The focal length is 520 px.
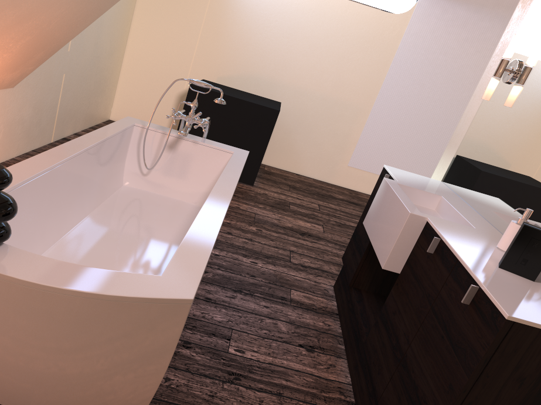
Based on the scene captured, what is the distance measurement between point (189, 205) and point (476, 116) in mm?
1735

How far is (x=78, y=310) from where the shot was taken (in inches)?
49.7

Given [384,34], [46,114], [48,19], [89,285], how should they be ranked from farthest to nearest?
1. [384,34]
2. [46,114]
3. [48,19]
4. [89,285]

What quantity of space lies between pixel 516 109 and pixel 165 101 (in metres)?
4.27

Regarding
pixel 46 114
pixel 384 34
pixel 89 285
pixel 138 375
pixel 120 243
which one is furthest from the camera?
pixel 384 34

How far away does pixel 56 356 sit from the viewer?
136cm

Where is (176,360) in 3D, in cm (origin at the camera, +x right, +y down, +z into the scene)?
(-40, 67, 217)

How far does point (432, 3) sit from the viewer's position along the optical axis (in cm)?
562

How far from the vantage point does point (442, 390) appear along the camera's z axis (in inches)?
60.4

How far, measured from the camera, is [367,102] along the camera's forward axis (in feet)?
19.5

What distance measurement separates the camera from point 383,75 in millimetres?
5848

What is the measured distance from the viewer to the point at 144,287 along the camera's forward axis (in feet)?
4.37

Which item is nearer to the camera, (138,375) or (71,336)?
(71,336)

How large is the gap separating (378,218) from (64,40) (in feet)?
7.65

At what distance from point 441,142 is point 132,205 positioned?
13.9 ft

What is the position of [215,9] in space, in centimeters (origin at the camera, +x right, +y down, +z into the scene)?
(-59, -208, 571)

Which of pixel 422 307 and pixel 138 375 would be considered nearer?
pixel 138 375

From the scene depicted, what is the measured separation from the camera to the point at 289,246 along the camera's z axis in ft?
12.6

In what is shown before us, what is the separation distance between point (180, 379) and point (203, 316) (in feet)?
1.71

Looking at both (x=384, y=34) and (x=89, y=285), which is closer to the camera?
(x=89, y=285)

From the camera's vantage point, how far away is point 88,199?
8.45ft

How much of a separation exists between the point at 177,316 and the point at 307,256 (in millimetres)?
2444

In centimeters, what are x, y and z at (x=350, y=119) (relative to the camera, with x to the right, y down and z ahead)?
(91, -95, 600)
